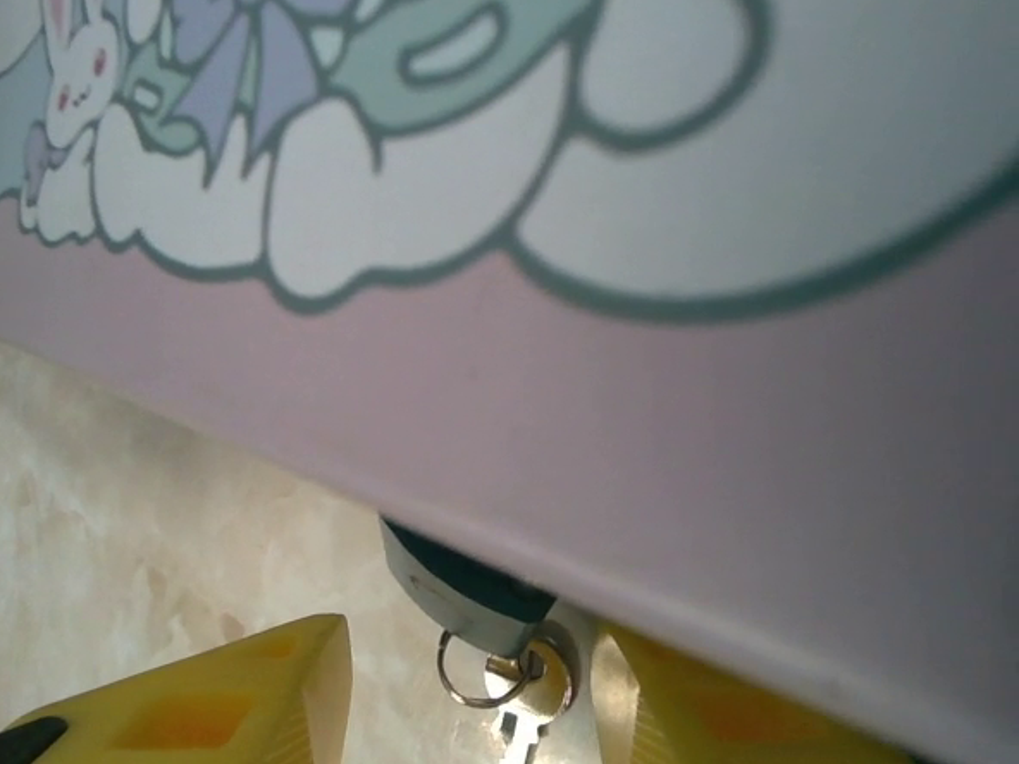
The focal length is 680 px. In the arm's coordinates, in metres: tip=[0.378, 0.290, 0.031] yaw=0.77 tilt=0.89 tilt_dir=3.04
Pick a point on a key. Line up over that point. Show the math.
Key: at (517, 757)
Spot straight below the gripper: (543, 631)
Error right in the picture: about -0.007 m
Error up in the picture: about -0.020 m
Picture right, in the arm's axes = (cos(yaw), sin(yaw)) = (cos(0.77), sin(0.77)) = (0.718, 0.696)
Picture up, in the arm's axes = (-sin(yaw), cos(yaw)) = (-0.696, 0.718)
Move = error right * picture right + error up * picture up = -0.007 * (0.718, 0.696) + (-0.020) * (-0.696, 0.718) = (0.009, -0.019) m
Goal = tip + move = (0.378, 0.290) + (0.009, -0.019) = (0.387, 0.271) m
Distance to move = sqrt(0.009^2 + (-0.019)^2) = 0.021 m
Already lined up (within 0.02 m)? 0.021 >= 0.02, so no
